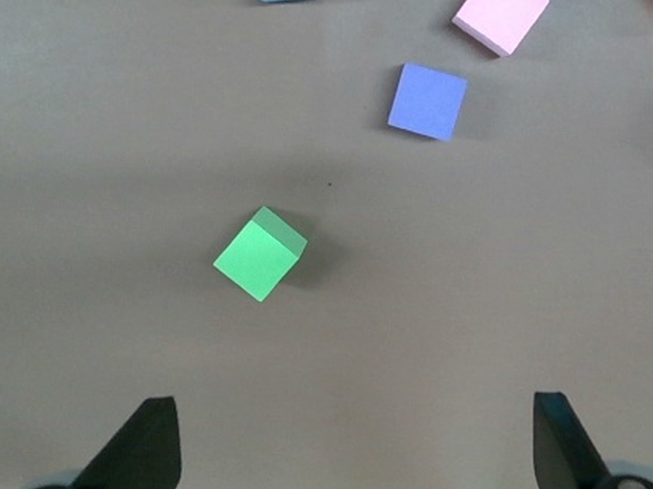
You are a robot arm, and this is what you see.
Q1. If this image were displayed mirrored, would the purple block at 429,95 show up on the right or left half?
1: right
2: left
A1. 2

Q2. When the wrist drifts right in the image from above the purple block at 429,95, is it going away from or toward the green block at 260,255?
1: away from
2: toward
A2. 1

